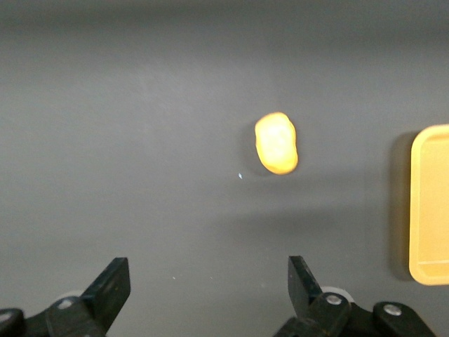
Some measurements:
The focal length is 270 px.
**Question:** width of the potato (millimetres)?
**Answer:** 61

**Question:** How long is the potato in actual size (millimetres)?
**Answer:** 94

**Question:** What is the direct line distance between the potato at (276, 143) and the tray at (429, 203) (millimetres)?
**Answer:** 286

